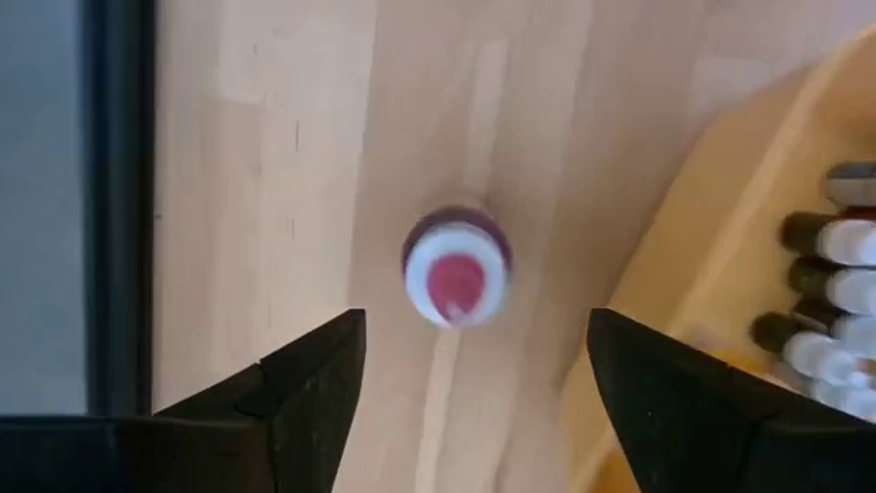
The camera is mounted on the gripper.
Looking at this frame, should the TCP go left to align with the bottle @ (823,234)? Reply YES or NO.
NO.
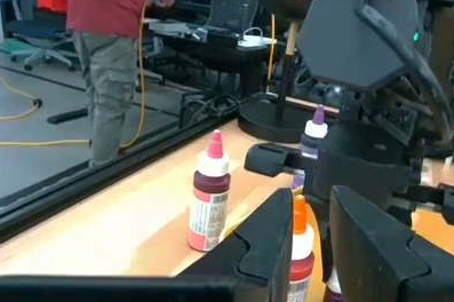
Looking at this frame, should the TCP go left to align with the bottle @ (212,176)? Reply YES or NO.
YES.
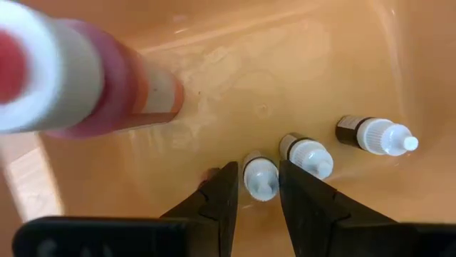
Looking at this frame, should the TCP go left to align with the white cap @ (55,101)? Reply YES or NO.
YES.
